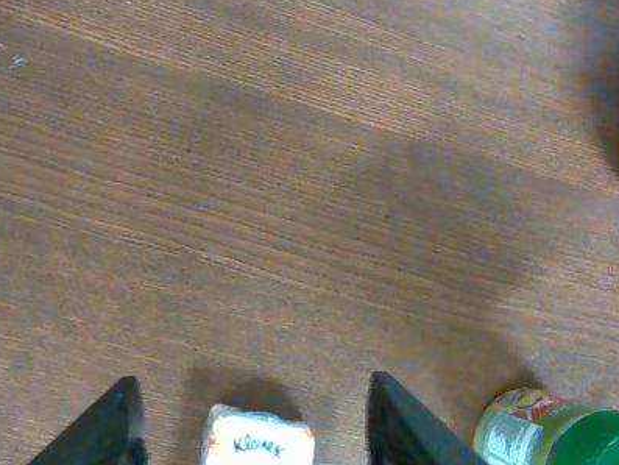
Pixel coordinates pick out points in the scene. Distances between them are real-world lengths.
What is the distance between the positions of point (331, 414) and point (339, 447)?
1.8 cm

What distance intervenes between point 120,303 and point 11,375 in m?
0.064

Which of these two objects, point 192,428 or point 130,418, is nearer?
point 130,418

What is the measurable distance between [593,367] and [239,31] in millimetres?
293

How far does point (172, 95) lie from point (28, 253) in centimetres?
11.5

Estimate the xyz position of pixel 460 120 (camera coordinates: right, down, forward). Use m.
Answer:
(0.093, -0.069, 0.323)

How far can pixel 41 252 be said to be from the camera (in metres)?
0.251

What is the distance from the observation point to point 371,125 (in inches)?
12.10

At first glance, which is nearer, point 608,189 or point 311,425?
point 311,425

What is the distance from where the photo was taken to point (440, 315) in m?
0.303

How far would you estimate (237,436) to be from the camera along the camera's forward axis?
24.2 centimetres

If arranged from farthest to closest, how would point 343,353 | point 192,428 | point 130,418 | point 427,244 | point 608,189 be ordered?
1. point 608,189
2. point 427,244
3. point 343,353
4. point 192,428
5. point 130,418

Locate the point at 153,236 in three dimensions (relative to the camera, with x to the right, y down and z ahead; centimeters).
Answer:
(-8.4, 0.2, 26.7)

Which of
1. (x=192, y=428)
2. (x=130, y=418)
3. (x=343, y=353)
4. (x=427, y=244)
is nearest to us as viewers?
(x=130, y=418)

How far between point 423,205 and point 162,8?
0.191 m

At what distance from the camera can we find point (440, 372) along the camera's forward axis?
29.9 centimetres

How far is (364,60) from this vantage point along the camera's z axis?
311 mm

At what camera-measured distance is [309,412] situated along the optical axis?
0.909ft

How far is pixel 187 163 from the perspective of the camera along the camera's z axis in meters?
0.277

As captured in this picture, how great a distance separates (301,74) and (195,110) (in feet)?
0.220

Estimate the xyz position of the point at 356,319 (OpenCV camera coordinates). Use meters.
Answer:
(0.026, 0.049, 0.290)

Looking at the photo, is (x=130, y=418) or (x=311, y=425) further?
(x=311, y=425)

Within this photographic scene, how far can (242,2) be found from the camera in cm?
29.7
